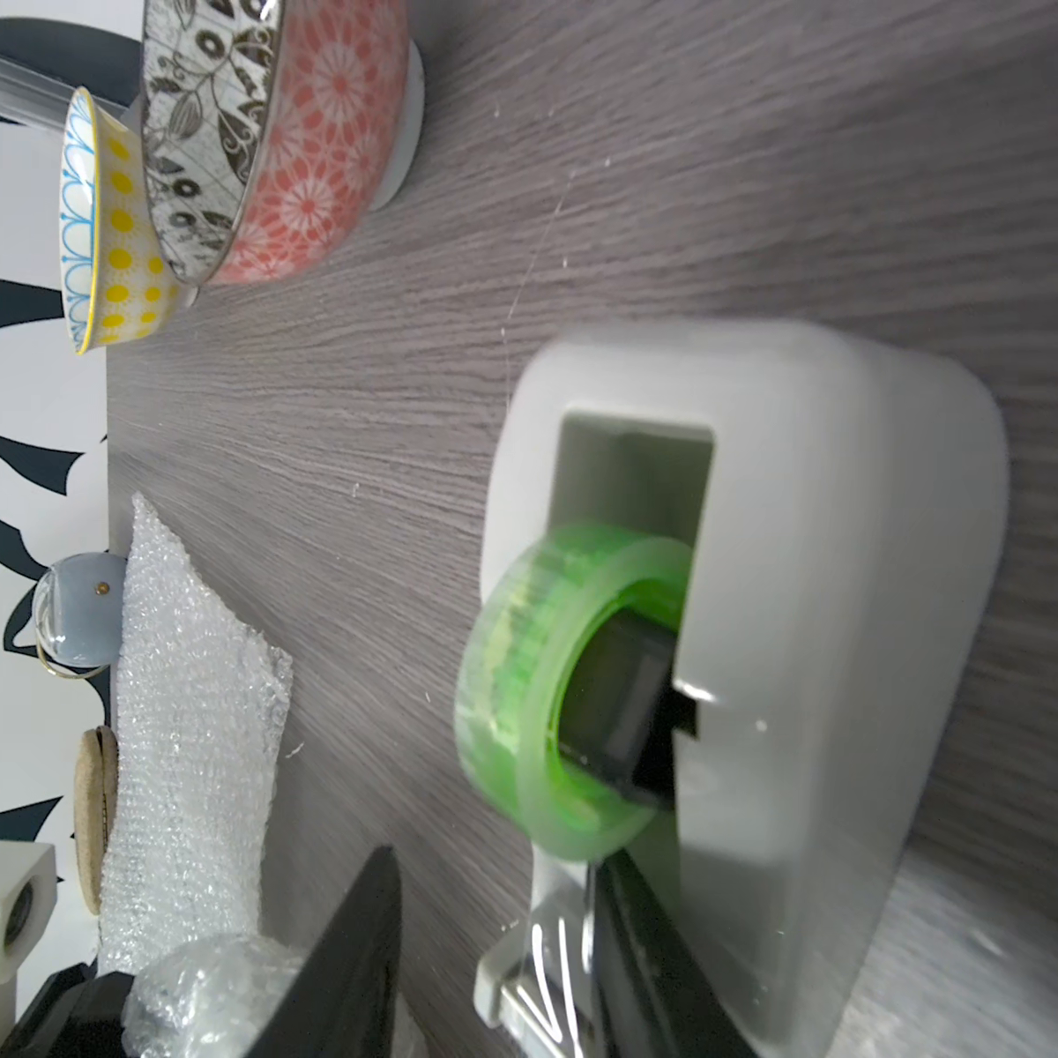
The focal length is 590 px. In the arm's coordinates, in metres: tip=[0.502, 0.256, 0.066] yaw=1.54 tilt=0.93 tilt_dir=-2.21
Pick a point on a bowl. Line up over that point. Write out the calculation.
Bowl: pixel (123, 292)
Spot straight below the gripper: (676, 793)
Error right in the image ~ -0.282 m
Error up in the image ~ 0.165 m
Image right, in the arm's axes = (cos(yaw), sin(yaw)) = (cos(1.54), sin(1.54)) = (0.031, 1.000)
Image up, in the arm's axes = (-sin(yaw), cos(yaw)) = (-1.000, 0.031)
Move = error right * image right + error up * image up = -0.282 * (0.031, 1.000) + 0.165 * (-1.000, 0.031) = (-0.174, -0.277) m
Goal = tip + move = (0.502, 0.256) + (-0.174, -0.277) = (0.328, -0.021) m
Distance to move = sqrt((-0.174)**2 + (-0.277)**2) = 0.327 m
Lined up before moving (within 0.02 m)? 0.327 >= 0.02, so no
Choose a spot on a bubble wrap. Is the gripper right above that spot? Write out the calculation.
Bubble wrap: pixel (200, 674)
Spot straight below the gripper: (676, 793)
Error right in the image ~ -0.301 m
Error up in the image ~ -0.022 m (measured parallel to the ground, though from here the point appears above the landing spot)
Image right, in the arm's axes = (cos(yaw), sin(yaw)) = (cos(1.54), sin(1.54)) = (0.031, 1.000)
Image up, in the arm's axes = (-sin(yaw), cos(yaw)) = (-1.000, 0.031)
Move = error right * image right + error up * image up = -0.301 * (0.031, 1.000) + (-0.022) * (-1.000, 0.031) = (0.013, -0.302) m
Goal = tip + move = (0.502, 0.256) + (0.013, -0.302) = (0.515, -0.046) m
Distance to move = sqrt(0.013**2 + (-0.302)**2) = 0.302 m
Lined up (within 0.02 m)? 0.302 >= 0.02, so no
